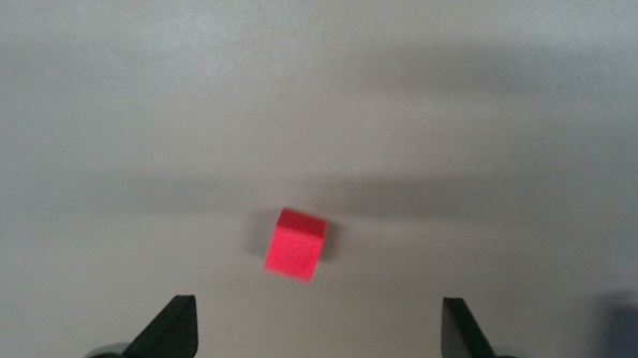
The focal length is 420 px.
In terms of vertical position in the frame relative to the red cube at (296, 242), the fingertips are further down.
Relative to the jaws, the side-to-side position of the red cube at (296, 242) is 0.9in to the left.
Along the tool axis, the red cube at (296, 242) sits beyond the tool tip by 4.6in.
